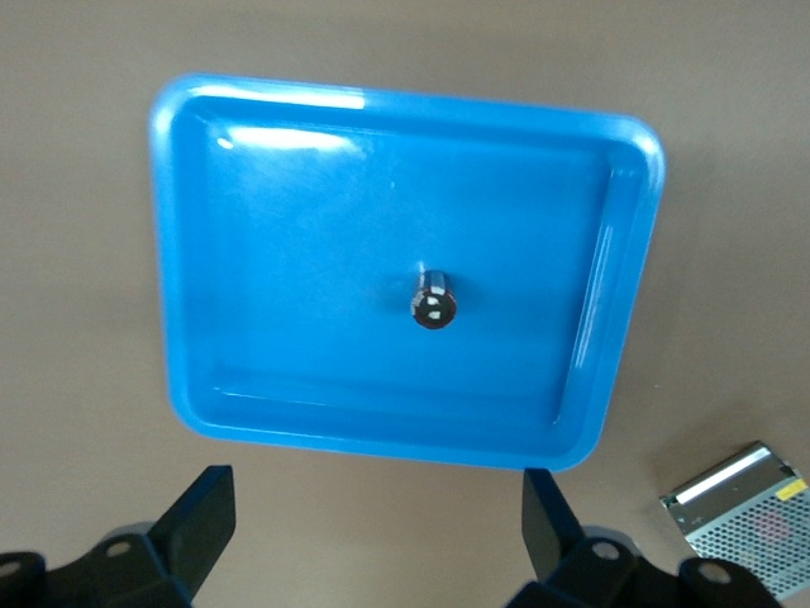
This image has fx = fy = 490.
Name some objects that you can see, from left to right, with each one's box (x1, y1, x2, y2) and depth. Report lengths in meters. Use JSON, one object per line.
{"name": "blue plastic tray", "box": [151, 75, 664, 470], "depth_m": 0.367}
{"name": "small black cylinder", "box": [411, 271, 457, 329], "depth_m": 0.326}

